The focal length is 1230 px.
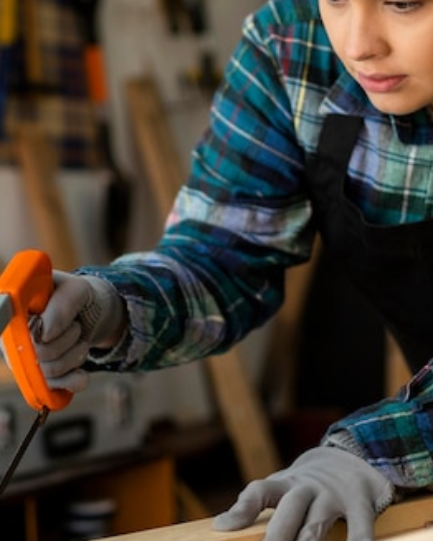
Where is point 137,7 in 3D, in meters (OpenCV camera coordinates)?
(-0.25, -0.83, 3.84)

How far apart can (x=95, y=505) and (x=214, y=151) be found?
129cm

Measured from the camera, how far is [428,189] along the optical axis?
1.64 metres

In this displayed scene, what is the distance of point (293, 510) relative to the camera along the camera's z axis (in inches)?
45.4

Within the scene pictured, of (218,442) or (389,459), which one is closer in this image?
(389,459)

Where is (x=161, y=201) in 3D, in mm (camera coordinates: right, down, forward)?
(-167, -210, 3696)

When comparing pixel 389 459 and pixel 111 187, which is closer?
pixel 389 459

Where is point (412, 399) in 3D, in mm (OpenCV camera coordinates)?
(218, 143, 1365)

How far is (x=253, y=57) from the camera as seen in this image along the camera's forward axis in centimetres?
172

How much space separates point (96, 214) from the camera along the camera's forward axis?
11.9 feet

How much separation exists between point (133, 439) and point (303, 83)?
1425 mm

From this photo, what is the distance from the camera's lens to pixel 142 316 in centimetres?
146

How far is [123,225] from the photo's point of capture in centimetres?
359

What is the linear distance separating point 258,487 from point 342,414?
9.35ft

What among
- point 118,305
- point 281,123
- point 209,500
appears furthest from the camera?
point 209,500

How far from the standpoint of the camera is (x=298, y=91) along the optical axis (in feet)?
5.50

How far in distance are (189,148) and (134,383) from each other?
1362 millimetres

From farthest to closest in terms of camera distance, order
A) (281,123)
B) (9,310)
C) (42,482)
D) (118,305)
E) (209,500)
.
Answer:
(209,500)
(42,482)
(281,123)
(118,305)
(9,310)

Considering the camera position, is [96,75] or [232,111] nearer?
[232,111]

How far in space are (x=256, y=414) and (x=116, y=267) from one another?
2.28m

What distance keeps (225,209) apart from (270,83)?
19 centimetres

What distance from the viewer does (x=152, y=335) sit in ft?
4.87

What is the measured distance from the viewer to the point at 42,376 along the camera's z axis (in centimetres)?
118
